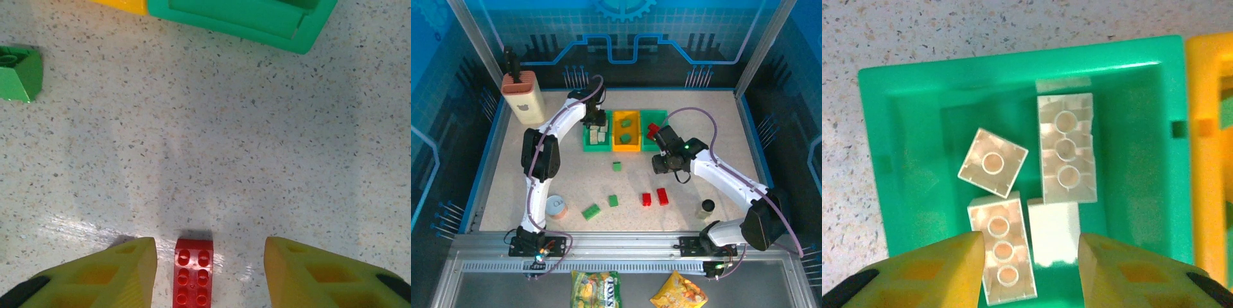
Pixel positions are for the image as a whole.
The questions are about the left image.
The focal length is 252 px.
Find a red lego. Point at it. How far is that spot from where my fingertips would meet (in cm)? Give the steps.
Where the fingertips would meet: at (210, 249), depth: about 9.3 cm
Red lego: at (195, 273), depth: about 20.3 cm
Forward = object depth - fingertip depth = 20.3 - 9.3 = 11.0 cm
Right of the fingertips: about -1.1 cm
Down from the fingertips: about 6.1 cm
Straight-line distance = sqrt(forward^2 + right^2 + down^2) = sqrt(11.0^2 + (-1.1)^2 + 6.1^2) = 12.6 cm
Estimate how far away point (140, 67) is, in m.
0.211
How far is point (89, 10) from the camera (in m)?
0.208
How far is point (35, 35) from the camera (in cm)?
20.9
